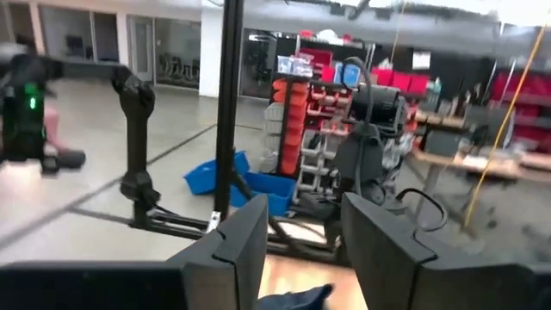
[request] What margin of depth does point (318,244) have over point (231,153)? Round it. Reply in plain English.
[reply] Point (318,244) is farther by 11 cm.
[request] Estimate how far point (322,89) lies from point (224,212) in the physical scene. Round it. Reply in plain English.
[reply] My estimate is 187 cm.
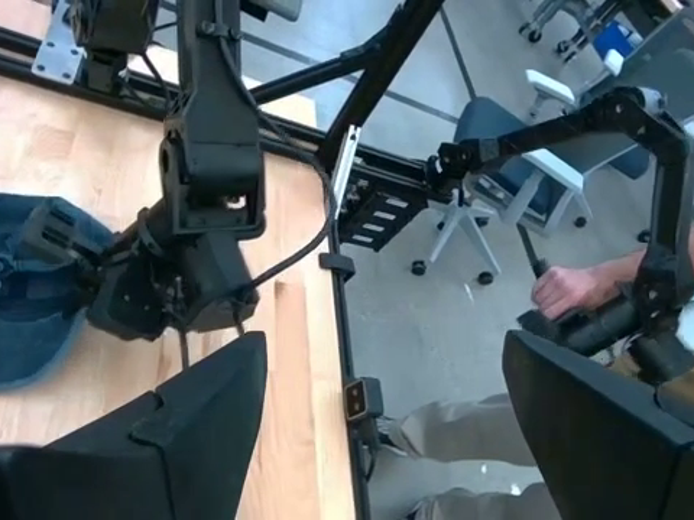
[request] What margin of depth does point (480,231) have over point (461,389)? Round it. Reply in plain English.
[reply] Point (480,231) is farther by 60 cm.
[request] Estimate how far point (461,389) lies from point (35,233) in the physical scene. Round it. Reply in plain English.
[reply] My estimate is 169 cm.
